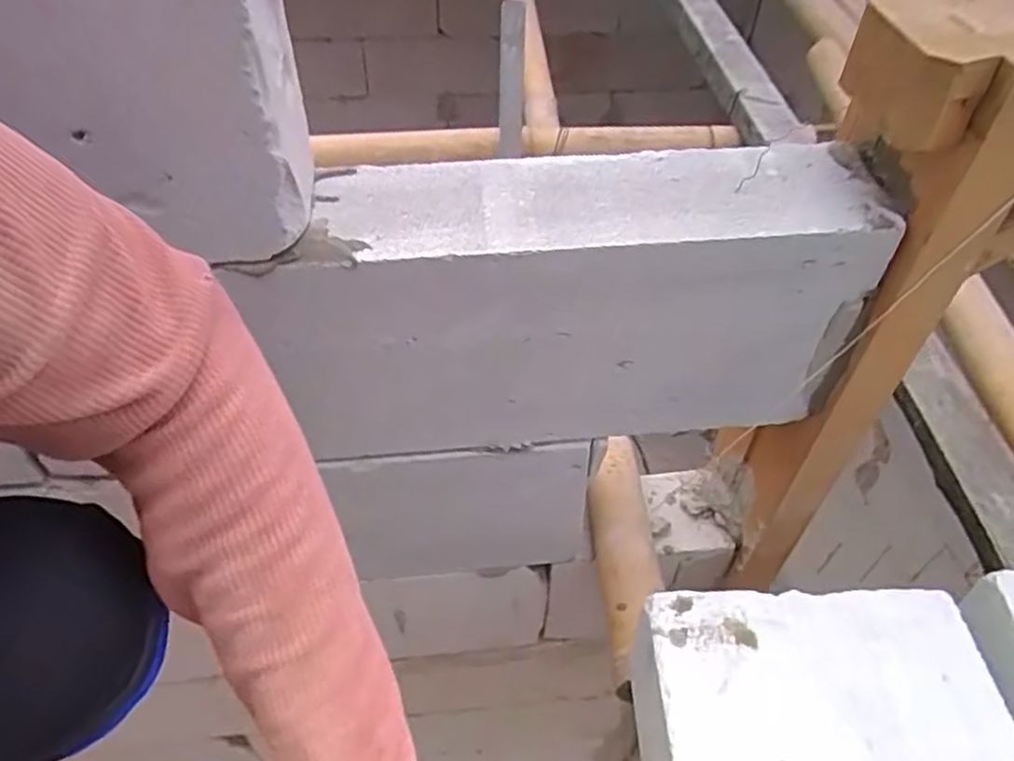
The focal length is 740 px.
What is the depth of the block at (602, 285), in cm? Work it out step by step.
Edge pixels: (219, 281), (903, 229)
Real span ~ 50.1 cm
Span in pixels = sqrt((903 - 219)**2 + (281 - 229)**2) = 686 px
Depth = focal length * real span / span in pixels = 740 * 50.1 / 686 = 54.0 cm
